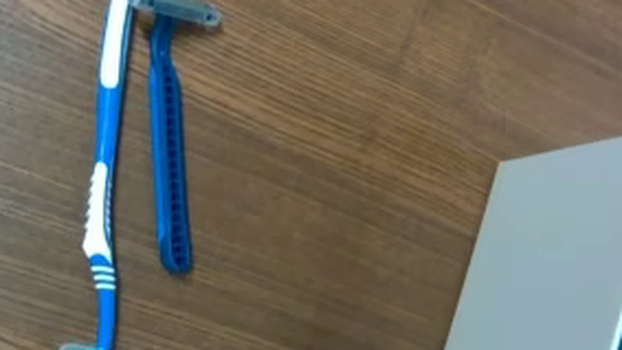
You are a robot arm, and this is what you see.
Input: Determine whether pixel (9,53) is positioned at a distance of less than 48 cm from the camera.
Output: Yes.
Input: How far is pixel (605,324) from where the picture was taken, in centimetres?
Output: About 24.9 cm.
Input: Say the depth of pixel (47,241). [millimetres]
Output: About 279 mm.
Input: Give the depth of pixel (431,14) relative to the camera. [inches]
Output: About 14.0 in.
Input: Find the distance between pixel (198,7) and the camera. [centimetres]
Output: About 30.2 cm.
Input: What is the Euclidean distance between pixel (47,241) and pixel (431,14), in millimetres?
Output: About 205 mm.
